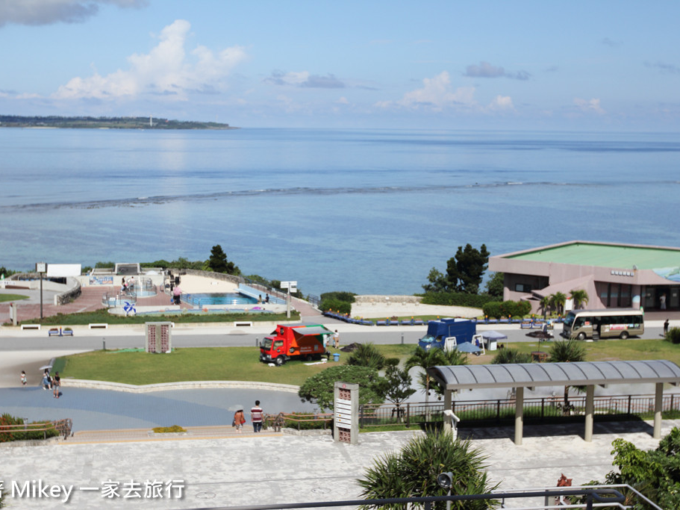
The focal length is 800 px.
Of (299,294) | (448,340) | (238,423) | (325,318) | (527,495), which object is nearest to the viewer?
(527,495)

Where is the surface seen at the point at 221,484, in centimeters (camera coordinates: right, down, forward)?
(-303, 585, 2037)

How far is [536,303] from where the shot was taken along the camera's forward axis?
2216 inches

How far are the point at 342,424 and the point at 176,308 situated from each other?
29.8 metres

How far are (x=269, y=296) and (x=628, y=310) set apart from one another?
79.9 feet

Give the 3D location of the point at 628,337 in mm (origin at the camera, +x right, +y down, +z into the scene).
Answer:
(16342, 4689, 45164)

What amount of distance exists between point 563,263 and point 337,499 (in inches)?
1604

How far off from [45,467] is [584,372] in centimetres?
1565

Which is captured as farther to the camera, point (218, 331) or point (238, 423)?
point (218, 331)

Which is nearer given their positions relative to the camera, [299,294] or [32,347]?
[32,347]

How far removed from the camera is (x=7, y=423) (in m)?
23.8

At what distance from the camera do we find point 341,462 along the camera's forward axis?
22.3m

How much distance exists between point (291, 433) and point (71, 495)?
7524 millimetres

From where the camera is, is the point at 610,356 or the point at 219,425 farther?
the point at 610,356

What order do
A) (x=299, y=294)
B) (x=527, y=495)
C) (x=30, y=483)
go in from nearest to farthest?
(x=527, y=495) → (x=30, y=483) → (x=299, y=294)

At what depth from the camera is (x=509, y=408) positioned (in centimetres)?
2761

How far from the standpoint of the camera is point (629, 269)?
52107mm

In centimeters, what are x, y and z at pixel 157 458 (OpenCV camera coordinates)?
(-512, 568, 2232)

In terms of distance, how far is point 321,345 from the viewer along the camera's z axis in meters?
38.2

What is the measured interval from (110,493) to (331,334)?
22.7m

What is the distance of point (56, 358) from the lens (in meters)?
37.7

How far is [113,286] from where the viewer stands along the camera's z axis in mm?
60990

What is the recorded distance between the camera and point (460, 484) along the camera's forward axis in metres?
15.7
